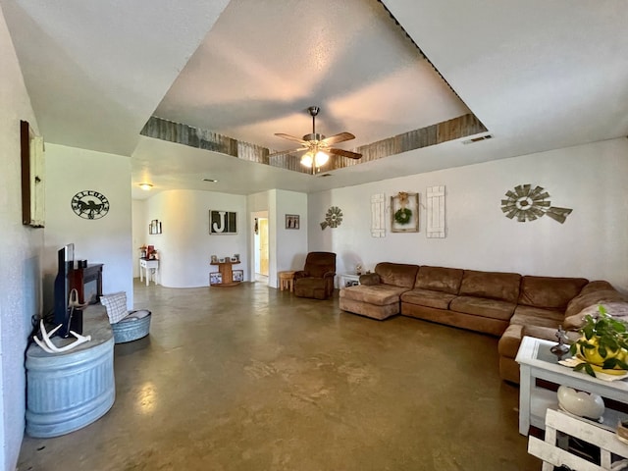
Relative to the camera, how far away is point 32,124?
237 cm

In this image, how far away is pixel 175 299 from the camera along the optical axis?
582 centimetres

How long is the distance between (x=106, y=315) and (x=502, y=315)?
4726 millimetres

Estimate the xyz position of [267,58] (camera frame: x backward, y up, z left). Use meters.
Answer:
(-2.23, 1.47, 0.39)

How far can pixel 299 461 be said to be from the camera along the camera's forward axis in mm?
1650

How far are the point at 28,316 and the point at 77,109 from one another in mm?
1813

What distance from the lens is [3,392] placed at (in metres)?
1.33

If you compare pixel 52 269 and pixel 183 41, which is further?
pixel 52 269

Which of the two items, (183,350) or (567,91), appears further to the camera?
(183,350)

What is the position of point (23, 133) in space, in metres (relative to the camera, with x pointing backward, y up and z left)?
(-1.87, 0.71, 2.02)

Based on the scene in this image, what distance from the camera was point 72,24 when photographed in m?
1.47

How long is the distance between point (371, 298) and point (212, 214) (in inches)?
202

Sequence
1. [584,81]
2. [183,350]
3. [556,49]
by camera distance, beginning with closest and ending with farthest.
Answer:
[556,49], [584,81], [183,350]

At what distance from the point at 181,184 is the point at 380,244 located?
16.1 ft

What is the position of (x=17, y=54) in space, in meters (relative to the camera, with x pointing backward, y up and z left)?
(-1.68, 1.13, 1.85)

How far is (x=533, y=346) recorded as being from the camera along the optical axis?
2.02 meters

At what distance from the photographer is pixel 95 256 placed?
3652mm

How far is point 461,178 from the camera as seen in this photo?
4820mm

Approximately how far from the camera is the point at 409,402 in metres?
2.23

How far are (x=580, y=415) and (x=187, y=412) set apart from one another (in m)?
2.55

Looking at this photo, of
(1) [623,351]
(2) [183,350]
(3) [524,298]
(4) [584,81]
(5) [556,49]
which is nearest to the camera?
(1) [623,351]

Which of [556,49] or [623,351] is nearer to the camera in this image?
[623,351]

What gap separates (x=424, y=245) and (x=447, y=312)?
1587 millimetres
